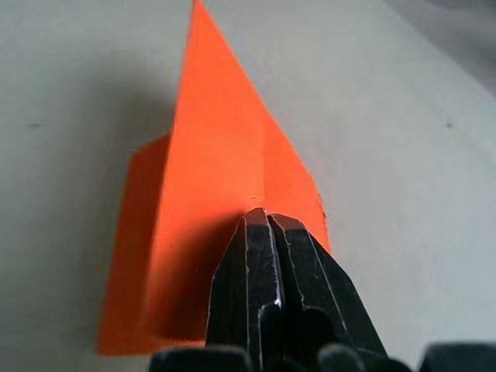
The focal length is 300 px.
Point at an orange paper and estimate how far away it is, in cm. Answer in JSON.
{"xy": [229, 162], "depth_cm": 11.1}
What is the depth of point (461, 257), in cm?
13.6
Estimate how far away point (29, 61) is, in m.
0.16
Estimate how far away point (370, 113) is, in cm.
18.7
